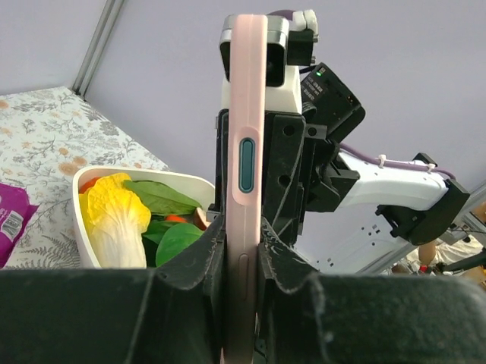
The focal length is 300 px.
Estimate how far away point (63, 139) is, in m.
0.670
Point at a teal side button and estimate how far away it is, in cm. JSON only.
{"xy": [247, 145], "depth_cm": 10.1}
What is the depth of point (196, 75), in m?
0.794
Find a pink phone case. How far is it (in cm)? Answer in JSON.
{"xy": [248, 36], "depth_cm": 9.8}
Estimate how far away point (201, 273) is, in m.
0.078
